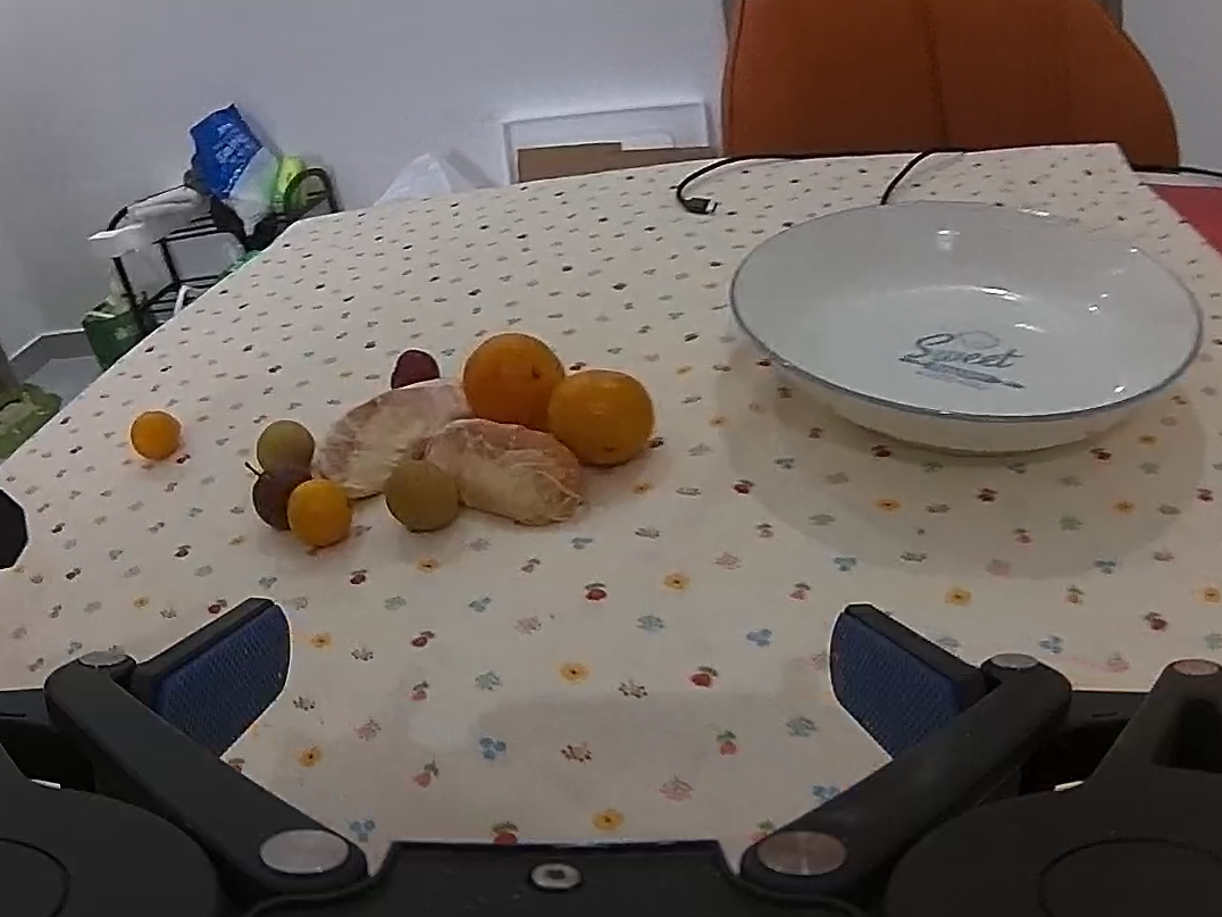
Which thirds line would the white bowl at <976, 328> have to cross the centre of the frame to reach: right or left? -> left
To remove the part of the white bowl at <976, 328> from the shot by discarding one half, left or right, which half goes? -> right
